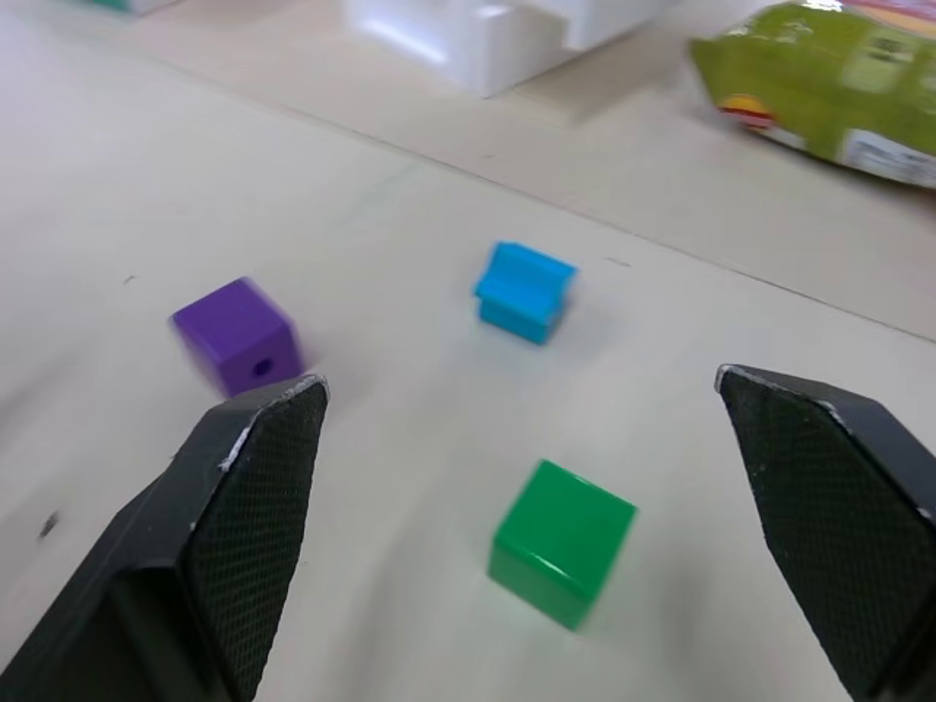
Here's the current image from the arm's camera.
width of the darker green block in scene = 2.8 centimeters
depth reading for the darker green block = 14.2 centimeters
